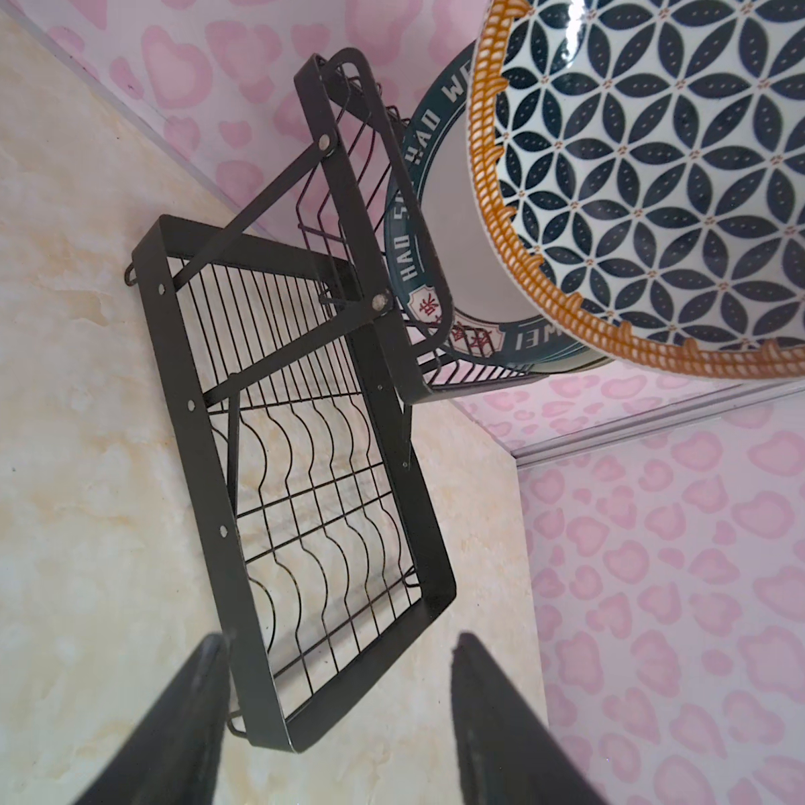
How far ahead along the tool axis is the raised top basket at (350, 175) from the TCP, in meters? around 0.220 m
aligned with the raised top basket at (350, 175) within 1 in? no
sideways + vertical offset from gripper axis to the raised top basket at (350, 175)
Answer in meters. right 0.006 m, up 0.080 m
